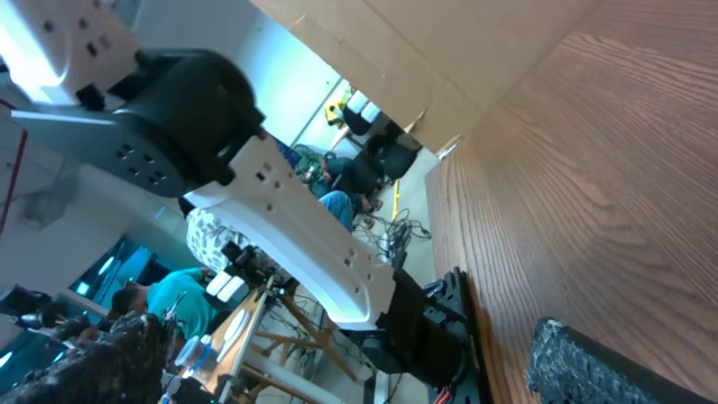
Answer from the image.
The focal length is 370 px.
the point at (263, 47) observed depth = 352.8 cm
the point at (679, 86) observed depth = 41.9 cm
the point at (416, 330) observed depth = 36.4 cm
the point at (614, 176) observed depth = 41.7 cm
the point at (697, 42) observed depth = 43.6 cm
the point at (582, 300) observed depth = 35.9 cm
